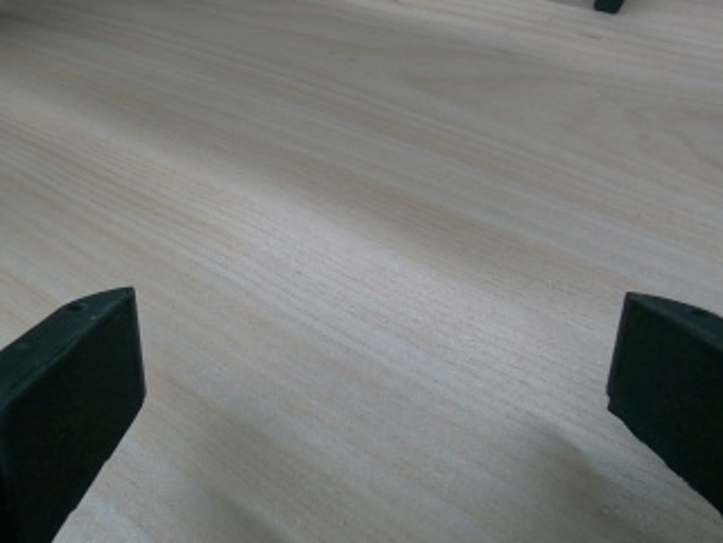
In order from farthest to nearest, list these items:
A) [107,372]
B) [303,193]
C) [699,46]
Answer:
[699,46] > [303,193] > [107,372]

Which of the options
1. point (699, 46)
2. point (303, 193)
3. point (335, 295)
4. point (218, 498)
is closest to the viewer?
point (218, 498)

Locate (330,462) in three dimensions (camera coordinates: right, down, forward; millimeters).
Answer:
(-7, 41, 105)

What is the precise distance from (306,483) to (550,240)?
0.297 feet

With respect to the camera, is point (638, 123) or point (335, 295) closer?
point (335, 295)

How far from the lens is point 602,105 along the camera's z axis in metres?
0.174

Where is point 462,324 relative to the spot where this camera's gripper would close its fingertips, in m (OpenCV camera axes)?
(0.024, 0.007, 0.012)

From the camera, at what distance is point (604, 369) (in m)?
0.117

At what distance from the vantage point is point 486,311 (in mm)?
127

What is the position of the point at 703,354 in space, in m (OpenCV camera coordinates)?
(0.048, 0.012, 0.073)

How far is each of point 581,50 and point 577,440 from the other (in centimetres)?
15.2

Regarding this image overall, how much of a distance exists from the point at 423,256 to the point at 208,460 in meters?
0.075

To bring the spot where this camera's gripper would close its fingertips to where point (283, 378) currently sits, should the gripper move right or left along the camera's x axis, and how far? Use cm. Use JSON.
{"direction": "left", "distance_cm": 2.0}

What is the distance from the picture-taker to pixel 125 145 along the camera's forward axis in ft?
0.546

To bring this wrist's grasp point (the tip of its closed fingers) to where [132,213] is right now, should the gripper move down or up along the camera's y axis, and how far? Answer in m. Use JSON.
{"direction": "up", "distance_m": 0.024}

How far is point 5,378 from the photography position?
2.06 inches

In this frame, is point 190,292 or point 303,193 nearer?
point 190,292

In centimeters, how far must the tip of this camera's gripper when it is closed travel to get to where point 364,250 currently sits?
2.9

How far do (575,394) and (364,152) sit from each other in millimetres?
95

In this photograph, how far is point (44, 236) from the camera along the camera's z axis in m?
0.143

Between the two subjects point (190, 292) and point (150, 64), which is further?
point (150, 64)

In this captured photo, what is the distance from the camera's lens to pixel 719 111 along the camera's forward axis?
17.0 centimetres

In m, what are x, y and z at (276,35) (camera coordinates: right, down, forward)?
(-0.036, -0.100, 0.206)

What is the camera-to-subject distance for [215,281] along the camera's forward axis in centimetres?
13.3

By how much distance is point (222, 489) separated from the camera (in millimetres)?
102

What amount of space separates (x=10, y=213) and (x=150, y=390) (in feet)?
0.279

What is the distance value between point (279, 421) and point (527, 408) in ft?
0.183
